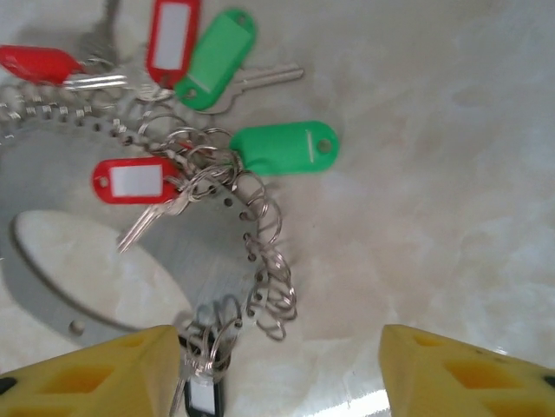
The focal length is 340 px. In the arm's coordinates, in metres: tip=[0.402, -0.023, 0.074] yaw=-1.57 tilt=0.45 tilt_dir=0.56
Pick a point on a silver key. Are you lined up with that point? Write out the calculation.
Silver key: pixel (249, 78)
Going straight down, the gripper lands at: (313, 279)
Offset right in the image ≈ -0.029 m
Offset up in the image ≈ 0.091 m
Image right, in the arm's axes = (cos(yaw), sin(yaw)) = (cos(-1.57), sin(-1.57)) = (0.001, -1.000)
Image up, in the arm's axes = (-sin(yaw), cos(yaw)) = (1.000, 0.001)
Move = offset right × image right + offset up × image up = -0.029 × (0.001, -1.000) + 0.091 × (1.000, 0.001) = (0.091, 0.029) m
New position = tip + move = (0.402, -0.023) + (0.091, 0.029) = (0.493, 0.006) m
Length of the move = √(0.091² + 0.029²) = 0.096 m
Lined up (within 0.02 m)? 0.096 ≥ 0.02, so no
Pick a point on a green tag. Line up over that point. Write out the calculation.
Green tag: pixel (305, 147)
Going straight down, the gripper lands at: (313, 279)
Offset right in the image ≈ -0.003 m
Offset up in the image ≈ 0.059 m
Image right, in the arm's axes = (cos(yaw), sin(yaw)) = (cos(-1.57), sin(-1.57)) = (0.001, -1.000)
Image up, in the arm's axes = (-sin(yaw), cos(yaw)) = (1.000, 0.001)
Move = offset right × image right + offset up × image up = -0.003 × (0.001, -1.000) + 0.059 × (1.000, 0.001) = (0.059, 0.003) m
New position = tip + move = (0.402, -0.023) + (0.059, 0.003) = (0.461, -0.020) m
Length of the move = √(0.059² + 0.003²) = 0.059 m
Lined up to begin with (within 0.02 m)? 0.059 ≥ 0.02, so no
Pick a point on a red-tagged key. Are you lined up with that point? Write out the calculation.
Red-tagged key: pixel (174, 28)
Going straight down, the gripper lands at: (313, 279)
Offset right in the image ≈ -0.065 m
Offset up in the image ≈ 0.116 m
Image right, in the arm's axes = (cos(yaw), sin(yaw)) = (cos(-1.57), sin(-1.57)) = (0.001, -1.000)
Image up, in the arm's axes = (-sin(yaw), cos(yaw)) = (1.000, 0.001)
Move = offset right × image right + offset up × image up = -0.065 × (0.001, -1.000) + 0.116 × (1.000, 0.001) = (0.116, 0.065) m
New position = tip + move = (0.402, -0.023) + (0.116, 0.065) = (0.518, 0.042) m
Length of the move = √(0.116² + 0.065²) = 0.133 m
Lined up (within 0.02 m)? 0.133 ≥ 0.02, so no
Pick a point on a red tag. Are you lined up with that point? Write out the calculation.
Red tag: pixel (35, 64)
Going straight down, the gripper lands at: (313, 279)
Offset right in the image ≈ -0.129 m
Offset up in the image ≈ 0.099 m
Image right, in the arm's axes = (cos(yaw), sin(yaw)) = (cos(-1.57), sin(-1.57)) = (0.001, -1.000)
Image up, in the arm's axes = (-sin(yaw), cos(yaw)) = (1.000, 0.001)
Move = offset right × image right + offset up × image up = -0.129 × (0.001, -1.000) + 0.099 × (1.000, 0.001) = (0.099, 0.129) m
New position = tip + move = (0.402, -0.023) + (0.099, 0.129) = (0.501, 0.106) m
Length of the move = √(0.099² + 0.129²) = 0.163 m
Lined up (within 0.02 m)? 0.163 ≥ 0.02, so no
